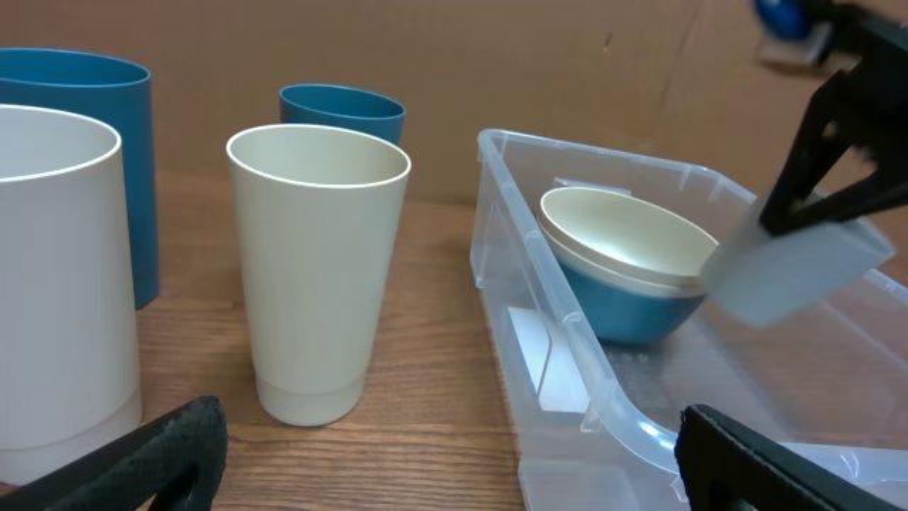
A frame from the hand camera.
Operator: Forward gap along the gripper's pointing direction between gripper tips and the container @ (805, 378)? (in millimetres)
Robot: 214 millimetres
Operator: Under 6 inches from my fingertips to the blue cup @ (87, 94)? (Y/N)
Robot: N
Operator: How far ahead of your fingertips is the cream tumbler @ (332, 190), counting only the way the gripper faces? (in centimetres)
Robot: 12.0 centimetres
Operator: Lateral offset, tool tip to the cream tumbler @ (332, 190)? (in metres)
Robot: left: 0.052 metres
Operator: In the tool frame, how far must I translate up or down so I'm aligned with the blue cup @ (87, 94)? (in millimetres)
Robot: up: 42 millimetres
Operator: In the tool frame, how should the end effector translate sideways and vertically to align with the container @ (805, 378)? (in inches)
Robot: right: 11.0 inches and down: 6.9 inches
